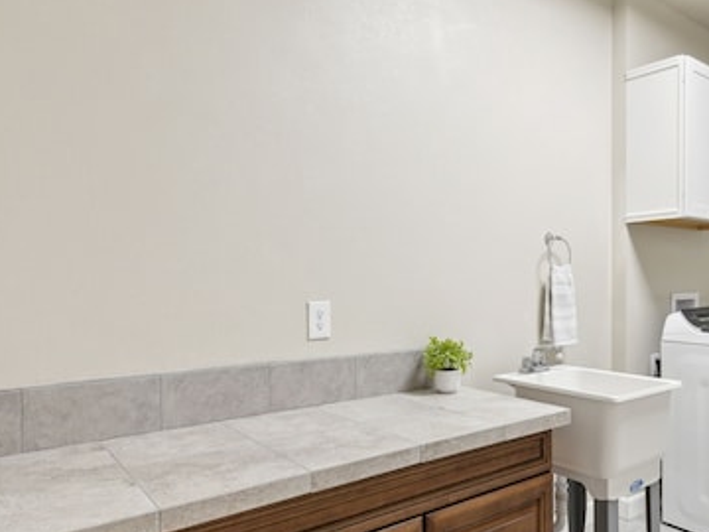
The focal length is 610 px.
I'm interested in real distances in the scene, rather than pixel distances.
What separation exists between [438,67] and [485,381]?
3.99 ft

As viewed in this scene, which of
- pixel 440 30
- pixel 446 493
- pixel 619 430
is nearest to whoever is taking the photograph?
pixel 446 493

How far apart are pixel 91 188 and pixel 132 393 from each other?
20.4 inches

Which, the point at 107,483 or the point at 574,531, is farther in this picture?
the point at 574,531

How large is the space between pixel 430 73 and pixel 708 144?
4.78 ft

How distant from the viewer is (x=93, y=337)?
163 cm

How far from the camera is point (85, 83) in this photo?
163 centimetres

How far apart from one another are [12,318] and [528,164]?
1.86 meters

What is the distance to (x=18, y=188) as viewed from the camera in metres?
1.56

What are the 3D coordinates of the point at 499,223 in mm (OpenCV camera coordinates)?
(591, -171, 2389)

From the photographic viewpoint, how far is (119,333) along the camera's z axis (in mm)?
1653

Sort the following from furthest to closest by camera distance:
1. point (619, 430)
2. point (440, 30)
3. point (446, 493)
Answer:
point (440, 30), point (619, 430), point (446, 493)

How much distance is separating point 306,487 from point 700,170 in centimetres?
232

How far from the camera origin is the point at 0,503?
1.22 meters

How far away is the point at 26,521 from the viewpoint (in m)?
1.13

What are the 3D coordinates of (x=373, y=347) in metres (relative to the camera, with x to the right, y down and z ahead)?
(0.07, 0.27, 2.06)

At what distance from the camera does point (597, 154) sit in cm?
276

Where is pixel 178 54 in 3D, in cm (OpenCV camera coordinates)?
(-45, -57, 174)

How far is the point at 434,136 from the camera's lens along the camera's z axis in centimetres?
221

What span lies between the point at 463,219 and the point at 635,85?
122cm

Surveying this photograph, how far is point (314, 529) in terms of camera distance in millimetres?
1327

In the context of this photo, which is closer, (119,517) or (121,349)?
(119,517)
